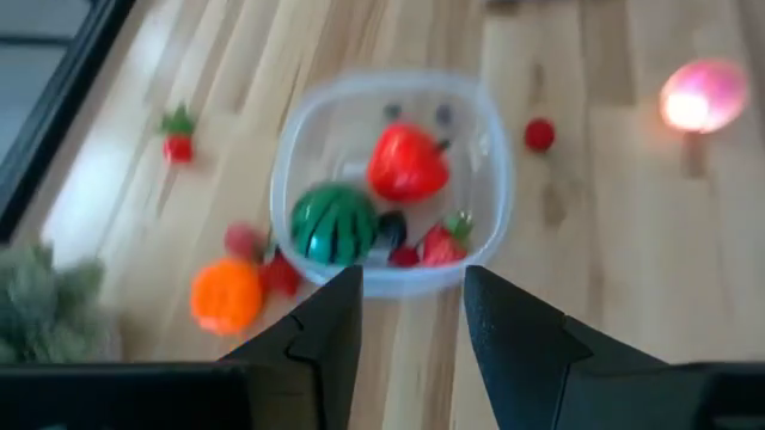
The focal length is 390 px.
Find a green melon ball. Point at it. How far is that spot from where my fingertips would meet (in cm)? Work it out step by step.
Where the fingertips would meet: pixel (421, 286), depth ≈ 11.0 cm
Green melon ball: pixel (332, 223), depth ≈ 24.7 cm
Forward = object depth − fingertip depth = 24.7 − 11.0 = 13.7 cm
Right of the fingertips ≈ -4.4 cm
Down from the fingertips ≈ -1.6 cm
Straight-line distance = √(forward² + right² + down²) = √(13.7² + (-4.4)² + (-1.6)²) = 14.5 cm
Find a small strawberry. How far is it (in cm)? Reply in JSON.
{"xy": [445, 243], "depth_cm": 27.0}
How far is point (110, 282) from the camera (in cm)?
32.1
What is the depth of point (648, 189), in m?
0.29
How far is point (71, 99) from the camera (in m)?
0.39
